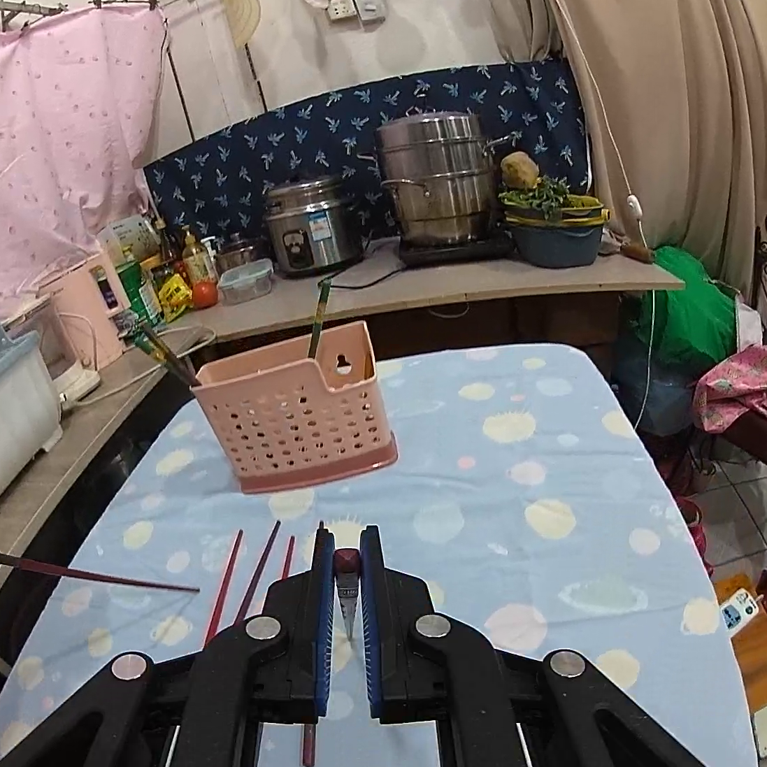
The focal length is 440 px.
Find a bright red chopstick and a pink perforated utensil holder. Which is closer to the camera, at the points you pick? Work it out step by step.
Bright red chopstick: at (219, 602), depth ~ 37.0 cm
Pink perforated utensil holder: at (294, 419), depth ~ 43.4 cm
Comparison: 37.0 < 43.4
Closer: bright red chopstick
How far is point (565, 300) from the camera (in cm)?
84.7
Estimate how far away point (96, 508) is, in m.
0.770
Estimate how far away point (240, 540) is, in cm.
43.3
